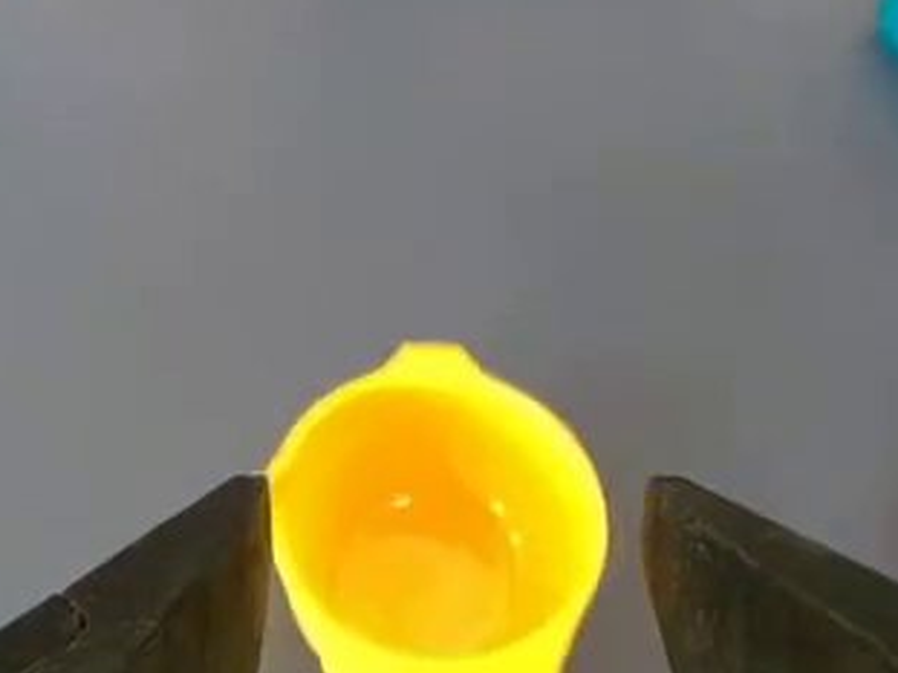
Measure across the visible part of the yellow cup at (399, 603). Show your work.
Real span ≈ 5.7 cm
Edge pixels: (293, 603), (587, 603)
Span in pixels = 587 − 293 = 294 px
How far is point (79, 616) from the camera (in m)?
0.07
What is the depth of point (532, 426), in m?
0.21
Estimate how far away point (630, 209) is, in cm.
31.5
